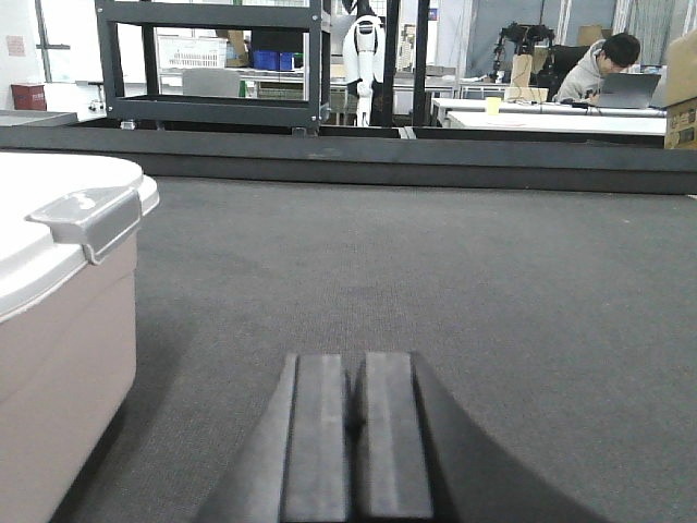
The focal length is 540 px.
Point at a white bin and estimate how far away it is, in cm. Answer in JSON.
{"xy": [73, 209], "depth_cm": 26.6}
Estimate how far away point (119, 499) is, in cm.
29.4
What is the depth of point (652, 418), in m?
0.372
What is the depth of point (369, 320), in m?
0.494
